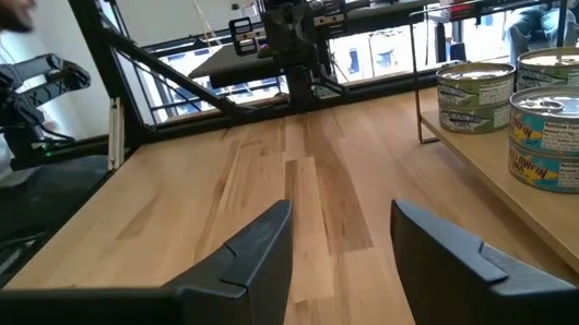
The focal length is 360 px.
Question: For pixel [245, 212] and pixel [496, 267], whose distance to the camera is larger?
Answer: Pixel [245, 212]

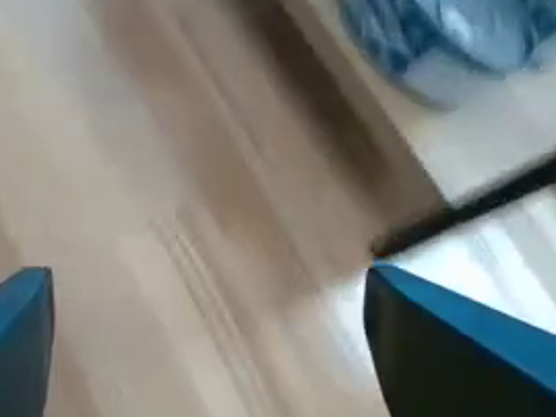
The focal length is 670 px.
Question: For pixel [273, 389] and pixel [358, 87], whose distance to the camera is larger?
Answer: Pixel [358, 87]

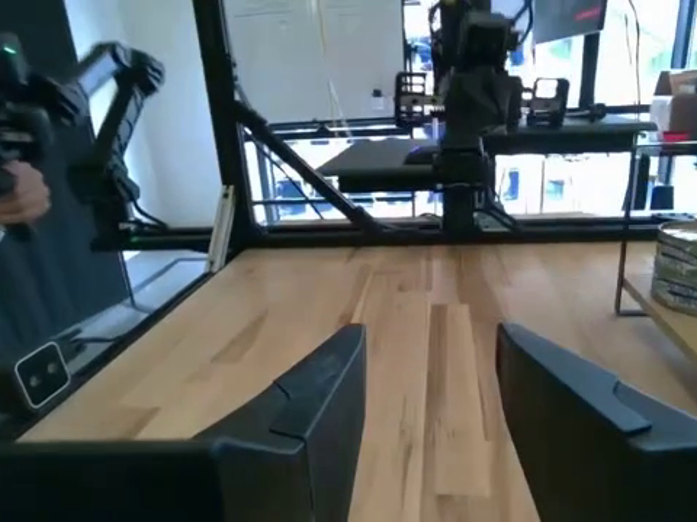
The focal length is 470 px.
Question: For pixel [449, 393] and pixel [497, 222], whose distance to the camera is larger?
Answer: Pixel [497, 222]

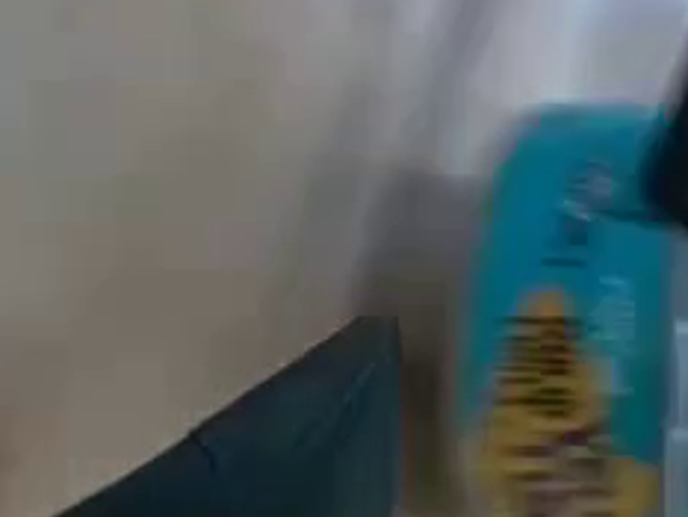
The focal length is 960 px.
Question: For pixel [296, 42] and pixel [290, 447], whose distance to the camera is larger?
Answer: Pixel [296, 42]

